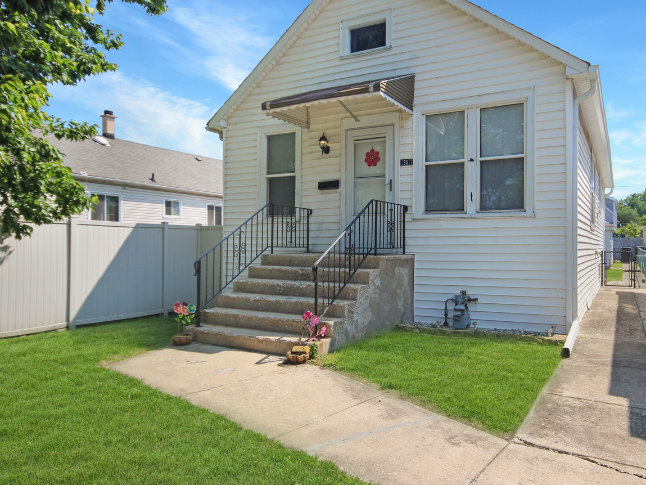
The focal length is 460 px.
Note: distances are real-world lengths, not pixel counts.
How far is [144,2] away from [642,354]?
989cm

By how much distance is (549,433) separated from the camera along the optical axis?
3236mm

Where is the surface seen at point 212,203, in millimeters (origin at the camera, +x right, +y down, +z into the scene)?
(-5042, -1826, 21999)

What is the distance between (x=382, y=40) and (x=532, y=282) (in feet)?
15.8

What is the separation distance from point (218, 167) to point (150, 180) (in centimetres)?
557

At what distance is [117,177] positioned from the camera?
58.1ft

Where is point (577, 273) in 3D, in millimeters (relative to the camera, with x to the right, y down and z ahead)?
(3867, 472, 6714)

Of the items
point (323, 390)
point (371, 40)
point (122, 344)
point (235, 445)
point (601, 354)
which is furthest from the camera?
point (371, 40)

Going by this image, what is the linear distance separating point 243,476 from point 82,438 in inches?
52.2

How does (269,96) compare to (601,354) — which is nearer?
(601,354)

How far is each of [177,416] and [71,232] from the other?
5.19 m

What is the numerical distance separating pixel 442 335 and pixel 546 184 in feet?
8.60

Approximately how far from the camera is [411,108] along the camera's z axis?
7379 millimetres

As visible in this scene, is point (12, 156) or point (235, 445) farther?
point (12, 156)

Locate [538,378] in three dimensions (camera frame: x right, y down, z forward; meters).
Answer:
(2.13, 1.34, 4.43)

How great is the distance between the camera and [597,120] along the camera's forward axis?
312 inches

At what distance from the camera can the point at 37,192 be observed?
6786 millimetres

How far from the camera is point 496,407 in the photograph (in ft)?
12.0

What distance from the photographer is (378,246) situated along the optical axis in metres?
7.58

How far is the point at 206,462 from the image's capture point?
9.68 feet

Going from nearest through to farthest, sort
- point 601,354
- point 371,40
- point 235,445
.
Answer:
point 235,445 → point 601,354 → point 371,40

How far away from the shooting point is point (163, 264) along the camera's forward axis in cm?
929

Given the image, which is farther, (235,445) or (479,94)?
(479,94)
